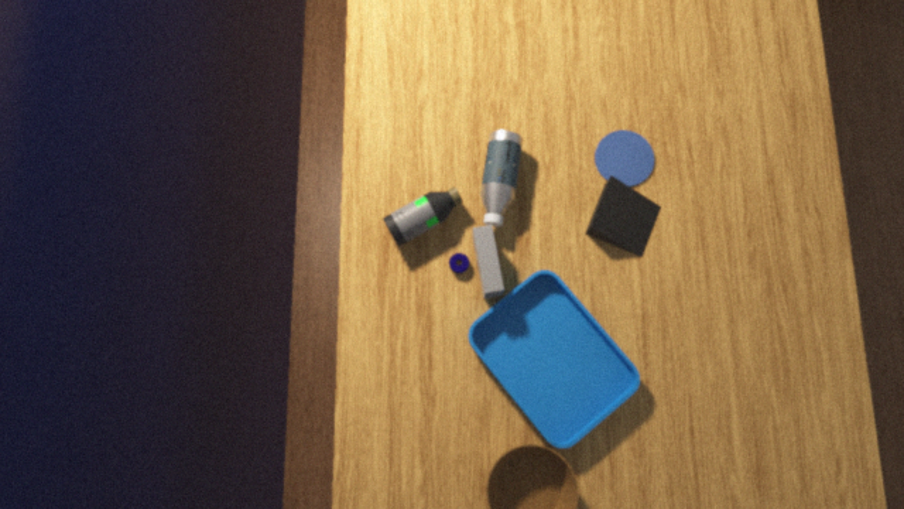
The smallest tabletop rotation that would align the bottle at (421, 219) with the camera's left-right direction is 30 degrees.
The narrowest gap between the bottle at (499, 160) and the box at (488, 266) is 1.0 cm.
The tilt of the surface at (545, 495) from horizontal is 0 degrees.
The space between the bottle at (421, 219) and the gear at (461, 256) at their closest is 5.3 cm.
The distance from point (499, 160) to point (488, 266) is 17.2 cm.
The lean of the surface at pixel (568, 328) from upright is 90 degrees.
